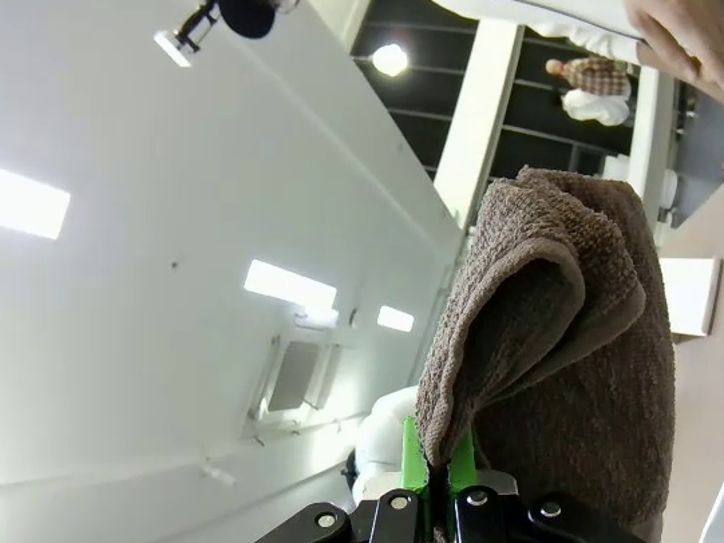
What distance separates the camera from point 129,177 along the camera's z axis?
1791 mm

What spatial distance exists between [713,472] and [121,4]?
2.077 meters

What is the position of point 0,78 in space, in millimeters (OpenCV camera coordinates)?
(-1147, -648, 1178)

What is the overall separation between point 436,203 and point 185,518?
154.60 inches

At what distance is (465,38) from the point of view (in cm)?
679.2

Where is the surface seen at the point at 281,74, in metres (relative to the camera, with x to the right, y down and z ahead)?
(-0.422, -1.068, 2.470)

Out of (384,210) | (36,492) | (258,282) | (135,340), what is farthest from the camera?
(384,210)

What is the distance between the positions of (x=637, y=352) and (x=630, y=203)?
1.75 inches

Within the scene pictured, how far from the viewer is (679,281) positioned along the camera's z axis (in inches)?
22.24

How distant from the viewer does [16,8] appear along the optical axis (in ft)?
3.724

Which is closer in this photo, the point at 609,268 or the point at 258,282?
the point at 609,268

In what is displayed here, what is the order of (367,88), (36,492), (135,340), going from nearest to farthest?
(36,492), (135,340), (367,88)

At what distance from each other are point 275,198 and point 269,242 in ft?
0.835

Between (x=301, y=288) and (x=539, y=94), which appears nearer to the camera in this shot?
(x=301, y=288)

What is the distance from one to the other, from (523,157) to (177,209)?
219.86 inches

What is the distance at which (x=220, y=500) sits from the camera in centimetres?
278.0

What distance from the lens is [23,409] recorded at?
1.496 metres

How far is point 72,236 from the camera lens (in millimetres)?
1611

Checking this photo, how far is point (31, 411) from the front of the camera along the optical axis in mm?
1531

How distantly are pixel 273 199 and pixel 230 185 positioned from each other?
0.378 m

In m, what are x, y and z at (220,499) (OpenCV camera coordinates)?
(-0.895, 1.442, 2.776)

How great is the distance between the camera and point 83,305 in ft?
5.619
